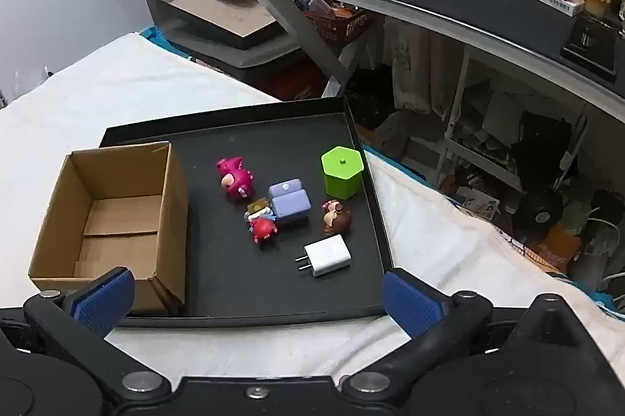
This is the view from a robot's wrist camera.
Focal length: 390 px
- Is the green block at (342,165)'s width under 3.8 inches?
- yes
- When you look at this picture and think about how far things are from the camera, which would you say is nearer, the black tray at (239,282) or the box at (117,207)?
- The black tray.
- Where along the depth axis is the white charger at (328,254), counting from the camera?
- Somewhere near 16.4 inches.
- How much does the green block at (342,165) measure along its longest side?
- It's 2.6 inches long.
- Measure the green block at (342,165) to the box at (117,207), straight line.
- Close to 12.0 inches.
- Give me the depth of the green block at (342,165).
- 18.3 inches.
